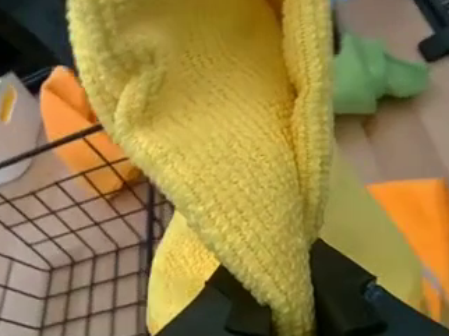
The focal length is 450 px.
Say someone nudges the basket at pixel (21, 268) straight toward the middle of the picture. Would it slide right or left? Right
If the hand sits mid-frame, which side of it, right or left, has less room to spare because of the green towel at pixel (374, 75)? Right
